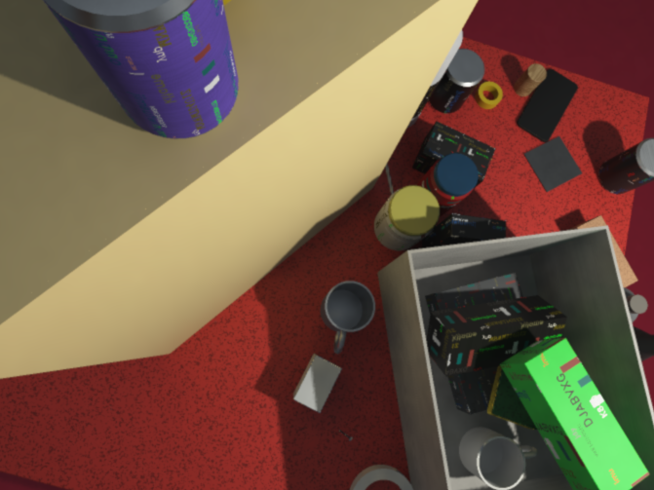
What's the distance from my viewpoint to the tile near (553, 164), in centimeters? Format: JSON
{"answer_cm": 91.0}
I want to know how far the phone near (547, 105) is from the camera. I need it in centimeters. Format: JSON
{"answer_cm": 92.8}
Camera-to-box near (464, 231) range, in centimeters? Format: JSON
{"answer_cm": 69.9}
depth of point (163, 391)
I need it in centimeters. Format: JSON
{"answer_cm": 77.3}
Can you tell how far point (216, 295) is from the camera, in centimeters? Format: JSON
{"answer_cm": 65.2}
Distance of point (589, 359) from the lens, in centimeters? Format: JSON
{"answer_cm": 72.6}
